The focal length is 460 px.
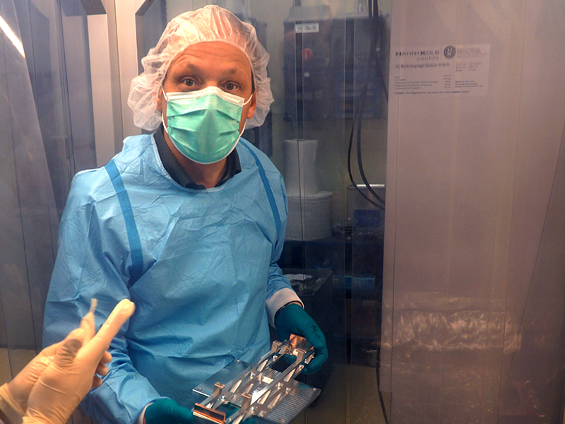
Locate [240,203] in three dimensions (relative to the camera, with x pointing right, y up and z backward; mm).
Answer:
(-101, 21, -1110)

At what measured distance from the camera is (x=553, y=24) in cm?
134

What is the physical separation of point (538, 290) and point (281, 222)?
33.8 inches

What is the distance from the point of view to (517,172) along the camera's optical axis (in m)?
1.41

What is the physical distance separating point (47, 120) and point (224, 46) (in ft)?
1.49

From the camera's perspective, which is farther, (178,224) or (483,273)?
(483,273)

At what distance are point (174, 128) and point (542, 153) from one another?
1.08 meters

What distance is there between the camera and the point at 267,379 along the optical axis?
97cm

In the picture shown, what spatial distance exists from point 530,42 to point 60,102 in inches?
50.7

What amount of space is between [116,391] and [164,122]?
1.86ft

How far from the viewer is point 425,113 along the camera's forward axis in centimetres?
139

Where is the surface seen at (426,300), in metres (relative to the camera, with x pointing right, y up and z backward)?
(0.46, -0.28, -1.51)

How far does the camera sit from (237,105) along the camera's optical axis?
1.03m

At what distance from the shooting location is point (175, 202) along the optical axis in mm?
1011

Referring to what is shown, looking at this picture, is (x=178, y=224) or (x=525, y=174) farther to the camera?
(x=525, y=174)

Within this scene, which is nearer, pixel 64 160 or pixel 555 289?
pixel 64 160

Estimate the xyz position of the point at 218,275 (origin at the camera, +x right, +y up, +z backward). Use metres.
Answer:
(-0.14, -0.14, -1.02)

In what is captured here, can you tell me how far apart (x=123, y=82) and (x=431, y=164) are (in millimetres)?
924

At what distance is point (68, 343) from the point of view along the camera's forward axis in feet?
2.04

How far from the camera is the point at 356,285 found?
5.05 feet

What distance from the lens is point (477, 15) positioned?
1337 mm
